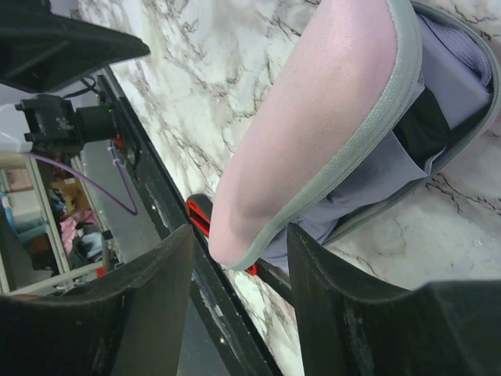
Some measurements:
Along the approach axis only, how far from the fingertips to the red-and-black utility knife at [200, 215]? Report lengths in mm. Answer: 129 mm
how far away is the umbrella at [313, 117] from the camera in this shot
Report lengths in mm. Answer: 114 mm
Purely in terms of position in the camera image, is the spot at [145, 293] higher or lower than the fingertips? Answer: lower
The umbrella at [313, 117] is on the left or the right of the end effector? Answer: right
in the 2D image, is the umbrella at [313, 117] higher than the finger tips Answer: yes
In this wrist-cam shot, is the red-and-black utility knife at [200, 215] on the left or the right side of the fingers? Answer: left
